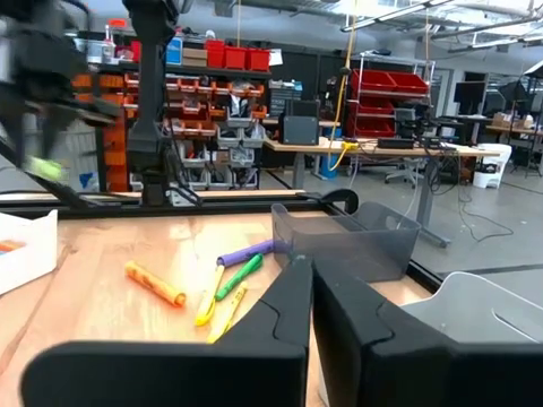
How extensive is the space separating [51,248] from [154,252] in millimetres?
144

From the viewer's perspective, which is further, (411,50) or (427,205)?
(411,50)

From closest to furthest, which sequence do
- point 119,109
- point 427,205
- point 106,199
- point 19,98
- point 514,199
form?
point 19,98 → point 119,109 → point 106,199 → point 427,205 → point 514,199

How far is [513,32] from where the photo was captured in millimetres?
5194

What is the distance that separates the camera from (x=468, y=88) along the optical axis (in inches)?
187.01

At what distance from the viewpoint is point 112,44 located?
8.153ft

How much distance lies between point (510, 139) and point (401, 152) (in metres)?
3.693

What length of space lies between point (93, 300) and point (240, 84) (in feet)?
6.993

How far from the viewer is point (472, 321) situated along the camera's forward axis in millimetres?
365

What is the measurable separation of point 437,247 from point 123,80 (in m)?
2.673

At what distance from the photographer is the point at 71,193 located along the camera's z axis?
0.692 metres

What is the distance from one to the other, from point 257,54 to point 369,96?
92.73 inches

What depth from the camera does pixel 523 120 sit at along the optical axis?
5046mm

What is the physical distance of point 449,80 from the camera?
17.686 ft

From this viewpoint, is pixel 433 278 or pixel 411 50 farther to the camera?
pixel 411 50

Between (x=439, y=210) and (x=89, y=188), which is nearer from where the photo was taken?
(x=89, y=188)

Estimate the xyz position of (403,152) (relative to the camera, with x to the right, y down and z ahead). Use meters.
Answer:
(0.986, -0.385, 2.758)

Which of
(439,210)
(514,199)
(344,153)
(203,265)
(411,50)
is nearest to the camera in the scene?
(203,265)

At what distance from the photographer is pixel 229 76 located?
2.336 meters

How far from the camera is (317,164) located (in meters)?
3.580

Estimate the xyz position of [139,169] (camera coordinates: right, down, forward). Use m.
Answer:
(-0.255, -0.067, 0.711)

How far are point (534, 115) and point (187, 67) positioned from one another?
506.9cm

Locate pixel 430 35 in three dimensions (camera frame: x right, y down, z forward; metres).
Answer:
(2.256, -2.384, 5.213)
